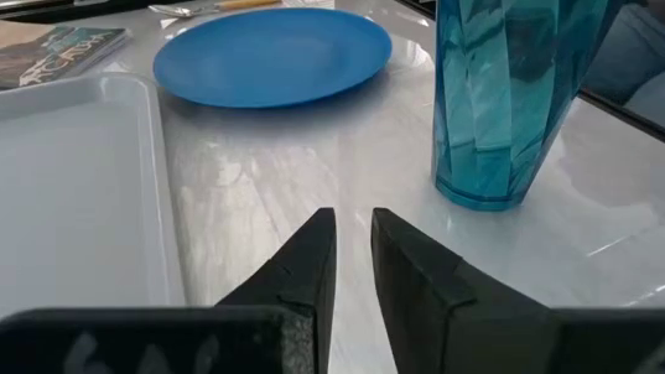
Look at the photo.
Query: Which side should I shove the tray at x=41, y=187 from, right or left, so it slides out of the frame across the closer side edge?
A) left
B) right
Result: B) right
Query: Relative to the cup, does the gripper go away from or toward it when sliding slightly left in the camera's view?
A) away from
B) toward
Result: A) away from
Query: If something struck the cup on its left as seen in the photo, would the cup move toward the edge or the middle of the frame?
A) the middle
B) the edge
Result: B) the edge
